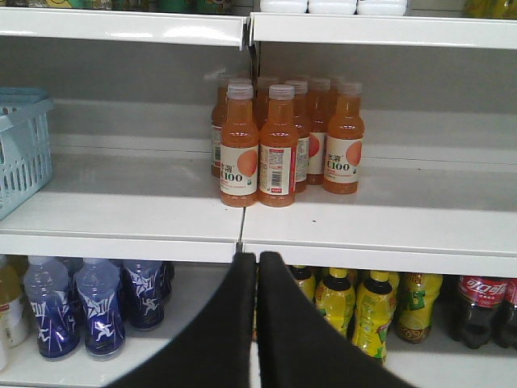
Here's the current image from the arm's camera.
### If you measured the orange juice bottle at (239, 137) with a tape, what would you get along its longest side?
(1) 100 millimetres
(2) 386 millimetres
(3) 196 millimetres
(3) 196 millimetres

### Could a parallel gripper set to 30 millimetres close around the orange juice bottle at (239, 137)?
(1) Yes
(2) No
(2) No

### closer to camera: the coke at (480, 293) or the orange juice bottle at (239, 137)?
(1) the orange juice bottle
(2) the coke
(1) the orange juice bottle

